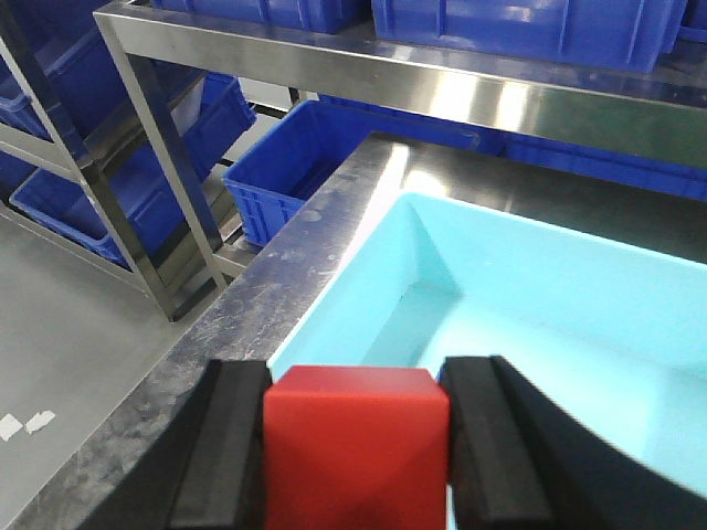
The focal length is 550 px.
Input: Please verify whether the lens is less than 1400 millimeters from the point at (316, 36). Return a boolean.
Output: True
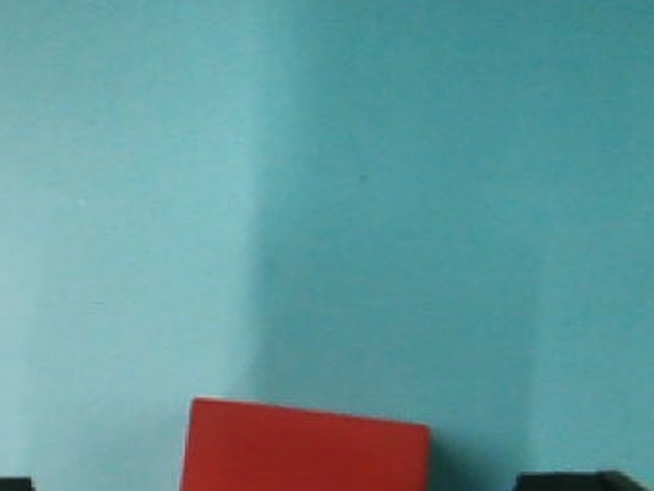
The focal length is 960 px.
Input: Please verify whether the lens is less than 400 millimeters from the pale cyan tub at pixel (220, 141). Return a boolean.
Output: True
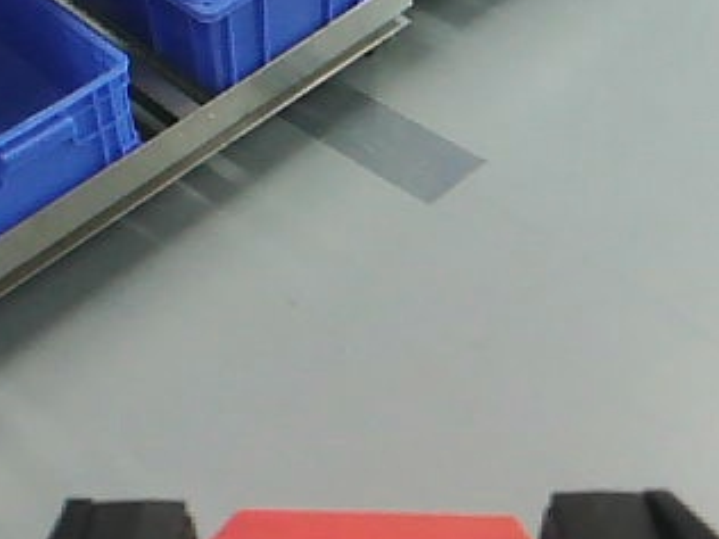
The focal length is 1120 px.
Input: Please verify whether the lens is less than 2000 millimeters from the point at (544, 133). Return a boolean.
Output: True
